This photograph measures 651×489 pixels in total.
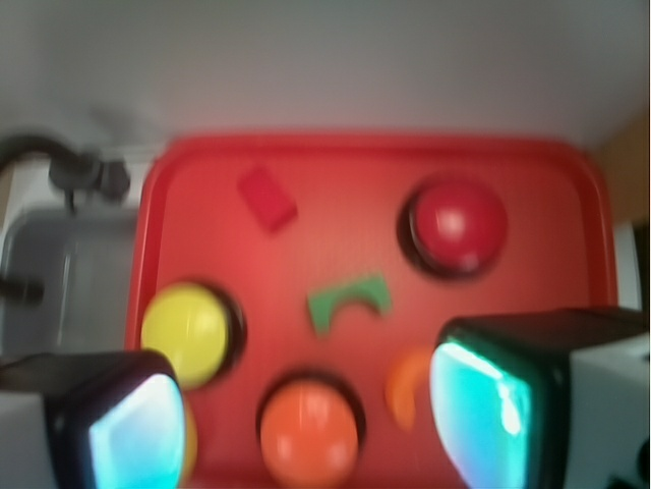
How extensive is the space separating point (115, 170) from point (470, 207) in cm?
32.9

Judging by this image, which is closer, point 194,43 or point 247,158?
point 194,43

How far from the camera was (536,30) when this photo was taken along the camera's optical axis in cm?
20.2

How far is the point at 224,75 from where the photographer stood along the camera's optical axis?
0.850 feet

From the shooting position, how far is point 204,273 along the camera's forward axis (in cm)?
31.2

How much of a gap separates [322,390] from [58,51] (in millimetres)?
325

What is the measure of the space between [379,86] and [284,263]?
16.9cm

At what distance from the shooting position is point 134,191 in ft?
1.119

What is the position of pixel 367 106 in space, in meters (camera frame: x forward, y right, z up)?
(0.286, 0.050, 0.123)

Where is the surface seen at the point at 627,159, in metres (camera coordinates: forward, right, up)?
(0.257, 0.270, 0.076)

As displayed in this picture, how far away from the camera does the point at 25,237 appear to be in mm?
347

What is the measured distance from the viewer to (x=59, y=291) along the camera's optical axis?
34.0 centimetres

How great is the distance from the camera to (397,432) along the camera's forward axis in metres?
0.270

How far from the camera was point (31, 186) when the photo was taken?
1.159ft

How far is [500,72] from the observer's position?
23.9cm

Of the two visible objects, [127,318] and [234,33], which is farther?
[127,318]

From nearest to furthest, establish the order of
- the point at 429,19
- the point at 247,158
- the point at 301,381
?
the point at 429,19
the point at 301,381
the point at 247,158

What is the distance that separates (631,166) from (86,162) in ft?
1.567

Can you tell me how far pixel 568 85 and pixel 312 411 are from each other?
0.318 metres

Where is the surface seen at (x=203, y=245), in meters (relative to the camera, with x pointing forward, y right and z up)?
(0.318, -0.100, 0.004)

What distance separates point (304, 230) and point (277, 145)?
0.286ft

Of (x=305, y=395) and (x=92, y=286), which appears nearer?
(x=305, y=395)

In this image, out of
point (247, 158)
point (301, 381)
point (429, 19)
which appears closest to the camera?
point (429, 19)
